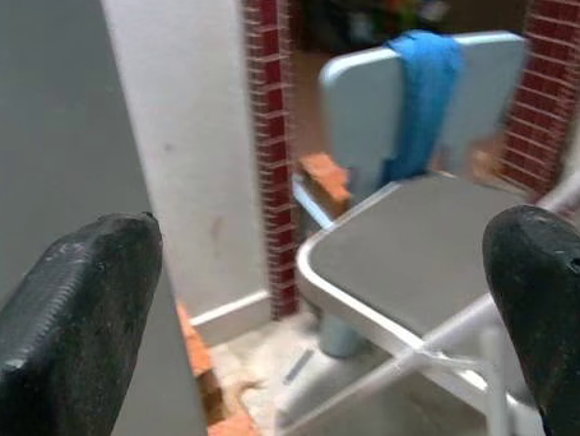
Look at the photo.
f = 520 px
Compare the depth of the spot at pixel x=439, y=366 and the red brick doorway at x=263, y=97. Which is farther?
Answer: the red brick doorway at x=263, y=97
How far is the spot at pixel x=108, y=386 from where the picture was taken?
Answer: around 7.9 centimeters
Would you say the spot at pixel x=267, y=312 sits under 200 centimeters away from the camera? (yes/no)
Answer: yes
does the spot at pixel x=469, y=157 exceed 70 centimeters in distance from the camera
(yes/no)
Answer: yes
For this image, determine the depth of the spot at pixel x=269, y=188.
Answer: around 103.6 centimeters
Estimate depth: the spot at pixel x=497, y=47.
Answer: around 87.4 centimeters
